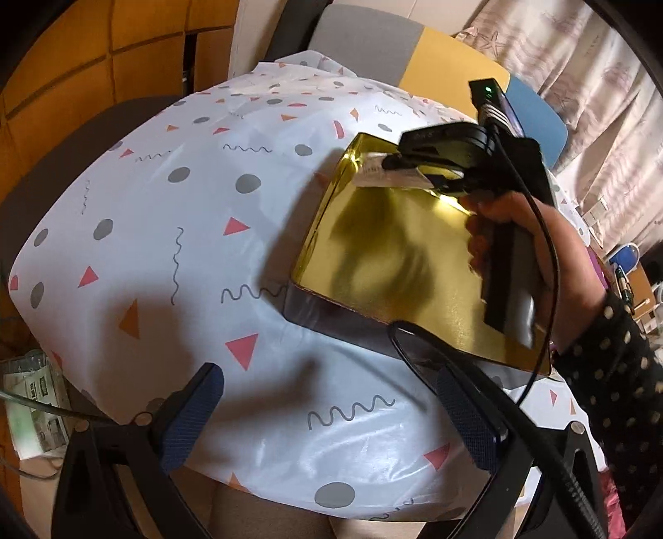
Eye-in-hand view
**Question:** I'm checking: the patterned tablecloth @ 174,199 further than 10 cm from the camera?
**Answer:** Yep.

**Question:** Straight-line distance, the gold box @ 398,253 to the packet @ 385,172? Use a full sentence.
**Answer:** In the real scene, the gold box @ 398,253 and the packet @ 385,172 are separated by 9.1 cm, point to point.

**Question:** Please tell me whether point 289,307 or the packet @ 385,172 is farther from the camera. Use a full sentence.
**Answer:** Given point 289,307 and the packet @ 385,172, the farther one from the lens is the packet @ 385,172.

**Question:** How far does the camera sit from the gold box @ 398,253? Use a full sentence.
**Answer:** The range from the camera to the gold box @ 398,253 is 27.0 cm.

**Question:** Depth-wise, point 437,286 or point 289,118: which comes first? Use a full sentence.
**Answer:** Weighing point 437,286 against point 289,118 for camera distance, the nearer is point 437,286.

**Question:** Tell me if point 495,161 is farther away than point 127,320.
**Answer:** Nope.

